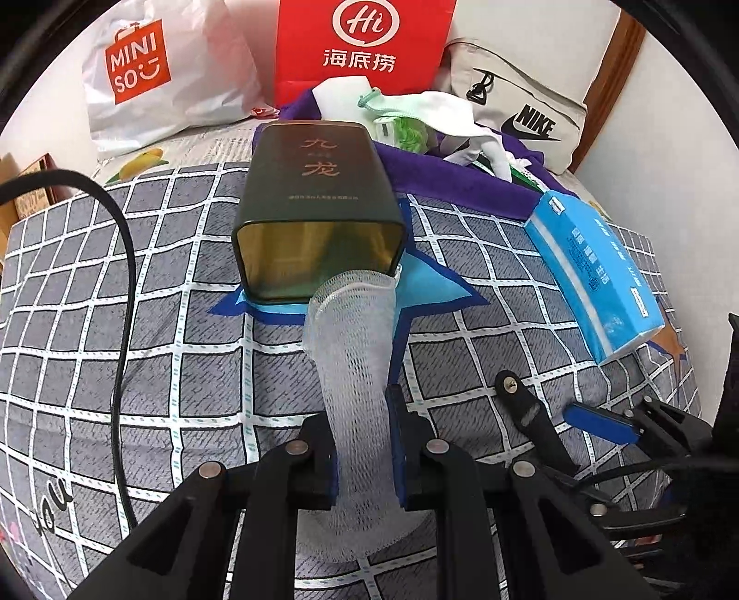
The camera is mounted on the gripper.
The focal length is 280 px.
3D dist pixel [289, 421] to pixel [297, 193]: 10.4 cm
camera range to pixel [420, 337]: 16.1 cm
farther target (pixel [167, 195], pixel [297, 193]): Pixel [167, 195]
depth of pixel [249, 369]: 13.0 cm
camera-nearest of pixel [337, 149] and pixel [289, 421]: Pixel [289, 421]
